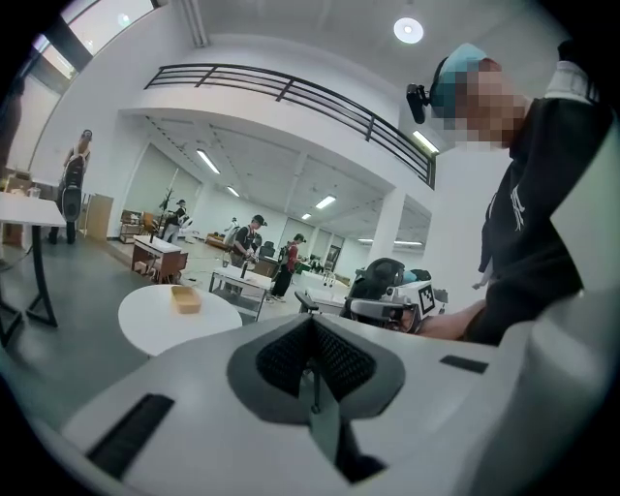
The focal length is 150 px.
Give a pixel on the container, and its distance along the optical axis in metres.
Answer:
[185, 298], 0.545 metres

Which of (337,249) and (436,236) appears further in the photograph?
(337,249)

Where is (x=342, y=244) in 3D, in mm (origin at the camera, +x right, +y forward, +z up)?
(1193, 5303, 22)

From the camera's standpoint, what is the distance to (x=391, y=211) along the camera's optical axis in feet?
6.49

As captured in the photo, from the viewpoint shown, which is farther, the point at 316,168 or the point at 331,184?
the point at 331,184

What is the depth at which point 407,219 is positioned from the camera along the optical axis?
3468 millimetres

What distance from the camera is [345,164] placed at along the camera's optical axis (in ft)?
6.23

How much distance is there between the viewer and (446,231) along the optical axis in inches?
73.37

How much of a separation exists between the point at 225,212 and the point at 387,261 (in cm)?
594.5

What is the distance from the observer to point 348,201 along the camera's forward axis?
3.71 metres

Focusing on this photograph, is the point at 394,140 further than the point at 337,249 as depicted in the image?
No

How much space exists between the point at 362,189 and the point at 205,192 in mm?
5745

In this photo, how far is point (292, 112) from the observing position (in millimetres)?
1558

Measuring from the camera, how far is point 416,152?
235.2cm

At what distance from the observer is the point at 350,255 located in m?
5.36

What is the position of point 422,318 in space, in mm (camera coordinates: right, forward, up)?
(213, 219, -139)

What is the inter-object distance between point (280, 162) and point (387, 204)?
2282 millimetres

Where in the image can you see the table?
(155,325)

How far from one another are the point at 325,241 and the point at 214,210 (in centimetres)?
447.4
